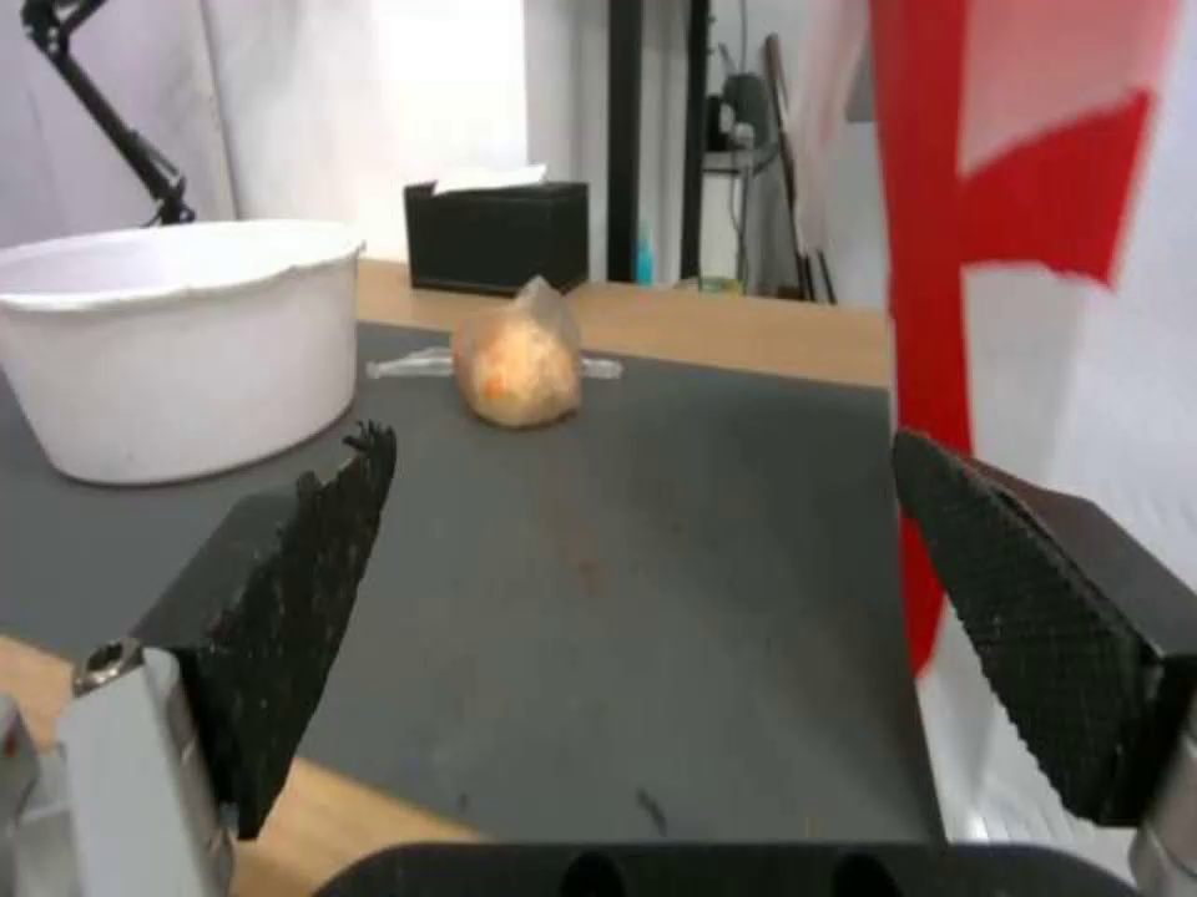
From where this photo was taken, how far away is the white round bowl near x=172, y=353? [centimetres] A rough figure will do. Somewhere near 34 centimetres.
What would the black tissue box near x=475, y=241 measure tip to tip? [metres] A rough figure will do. Around 0.23 metres, longest side.
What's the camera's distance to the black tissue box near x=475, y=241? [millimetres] Roughly 734 millimetres.
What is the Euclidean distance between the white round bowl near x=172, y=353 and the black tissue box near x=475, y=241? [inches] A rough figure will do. Estimated: 17 inches.
